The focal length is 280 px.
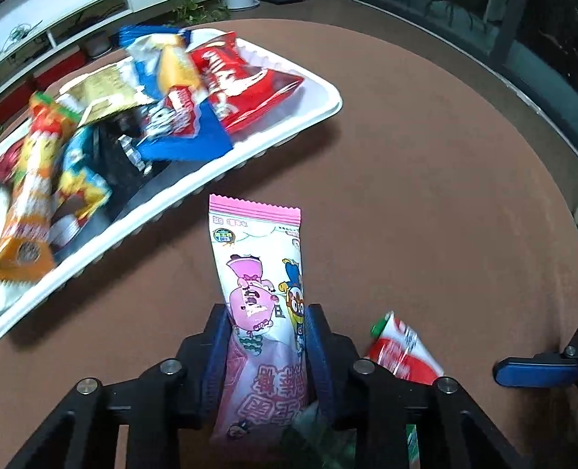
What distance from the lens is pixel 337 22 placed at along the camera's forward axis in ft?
4.69

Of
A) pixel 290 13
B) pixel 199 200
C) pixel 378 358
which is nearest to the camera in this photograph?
pixel 378 358

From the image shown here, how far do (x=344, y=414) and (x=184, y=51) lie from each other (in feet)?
0.68

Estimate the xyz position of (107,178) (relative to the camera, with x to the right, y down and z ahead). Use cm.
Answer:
(-10.3, -3.3, 13.6)

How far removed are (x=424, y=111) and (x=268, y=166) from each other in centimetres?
15.5

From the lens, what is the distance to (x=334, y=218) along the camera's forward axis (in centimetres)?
15.4

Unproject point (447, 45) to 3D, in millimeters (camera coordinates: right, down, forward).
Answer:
(1216, -1411, 1514)

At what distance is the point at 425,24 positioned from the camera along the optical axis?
1.60m

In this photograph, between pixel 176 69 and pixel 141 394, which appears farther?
pixel 176 69

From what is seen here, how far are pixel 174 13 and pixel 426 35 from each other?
69.27 inches

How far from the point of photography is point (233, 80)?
0.16m

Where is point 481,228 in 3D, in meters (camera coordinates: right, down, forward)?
(0.128, -0.005, 0.157)

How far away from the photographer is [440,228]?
15.5 cm

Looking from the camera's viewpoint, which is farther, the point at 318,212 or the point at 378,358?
the point at 318,212

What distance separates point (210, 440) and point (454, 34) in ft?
8.39

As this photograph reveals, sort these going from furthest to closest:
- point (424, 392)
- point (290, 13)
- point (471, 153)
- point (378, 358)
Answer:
point (290, 13), point (471, 153), point (378, 358), point (424, 392)

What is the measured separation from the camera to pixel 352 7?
1.66 metres

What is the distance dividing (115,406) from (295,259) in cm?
8.6

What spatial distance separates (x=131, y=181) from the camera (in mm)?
137

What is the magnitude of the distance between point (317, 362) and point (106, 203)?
0.14 meters

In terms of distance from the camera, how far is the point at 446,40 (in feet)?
5.12

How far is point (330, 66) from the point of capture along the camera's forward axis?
23.8 centimetres

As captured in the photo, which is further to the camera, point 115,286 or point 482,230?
point 482,230
